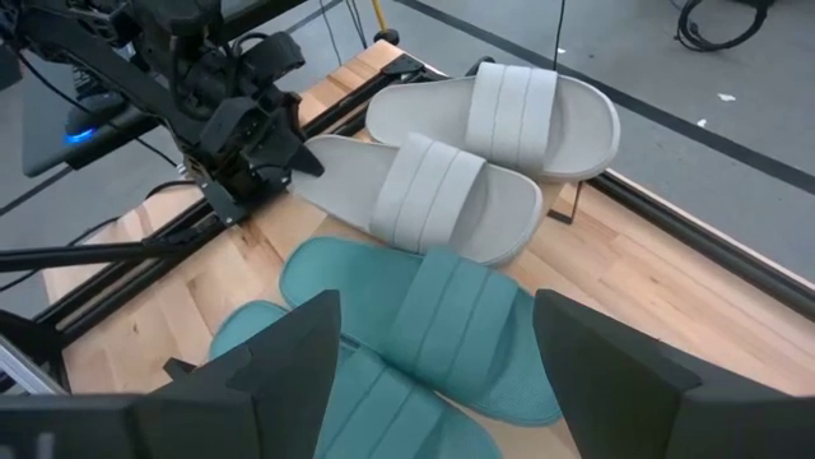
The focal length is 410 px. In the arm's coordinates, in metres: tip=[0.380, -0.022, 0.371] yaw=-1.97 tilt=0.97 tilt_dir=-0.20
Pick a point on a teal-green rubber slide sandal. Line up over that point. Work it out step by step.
Teal-green rubber slide sandal: pixel (437, 311)
Where the gripper would land: (518, 452)
Offset right in the picture ~ -0.036 m
Offset up in the picture ~ 0.072 m
Picture right, in the arm's axes = (cos(yaw), sin(yaw)) = (cos(-1.97), sin(-1.97)) = (-0.389, -0.921)
Picture up, in the arm's axes = (-sin(yaw), cos(yaw)) = (0.921, -0.389)
Move = offset right * picture right + offset up * picture up = -0.036 * (-0.389, -0.921) + 0.072 * (0.921, -0.389) = (0.080, 0.005) m
Goal = tip + move = (0.380, -0.022) + (0.080, 0.005) = (0.460, -0.017) m
Length of the move = sqrt(0.080**2 + 0.005**2) = 0.080 m
Lined up before the move (within 0.02 m)? 0.080 >= 0.02, so no
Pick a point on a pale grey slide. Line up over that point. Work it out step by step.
Pale grey slide: pixel (420, 193)
Where the gripper would land: (518, 452)
Offset right in the picture ~ -0.044 m
Offset up in the picture ~ 0.177 m
Picture right, in the arm's axes = (cos(yaw), sin(yaw)) = (cos(-1.97), sin(-1.97)) = (-0.389, -0.921)
Picture up, in the arm's axes = (-sin(yaw), cos(yaw)) = (0.921, -0.389)
Move = offset right * picture right + offset up * picture up = -0.044 * (-0.389, -0.921) + 0.177 * (0.921, -0.389) = (0.180, -0.028) m
Goal = tip + move = (0.380, -0.022) + (0.180, -0.028) = (0.560, -0.050) m
Length of the move = sqrt(0.180**2 + (-0.028)**2) = 0.182 m
Lined up before the move (within 0.02 m)? 0.182 >= 0.02, so no
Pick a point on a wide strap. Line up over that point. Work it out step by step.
Wide strap: pixel (434, 171)
Where the gripper would land: (518, 452)
Offset right in the picture ~ -0.031 m
Offset up in the picture ~ 0.193 m
Picture right, in the arm's axes = (cos(yaw), sin(yaw)) = (cos(-1.97), sin(-1.97)) = (-0.389, -0.921)
Picture up, in the arm's axes = (-sin(yaw), cos(yaw)) = (0.921, -0.389)
Move = offset right * picture right + offset up * picture up = -0.031 * (-0.389, -0.921) + 0.193 * (0.921, -0.389) = (0.190, -0.047) m
Goal = tip + move = (0.380, -0.022) + (0.190, -0.047) = (0.570, -0.069) m
Length of the move = sqrt(0.190**2 + (-0.047)**2) = 0.196 m
Lined up before the move (within 0.02 m)? 0.196 >= 0.02, so no
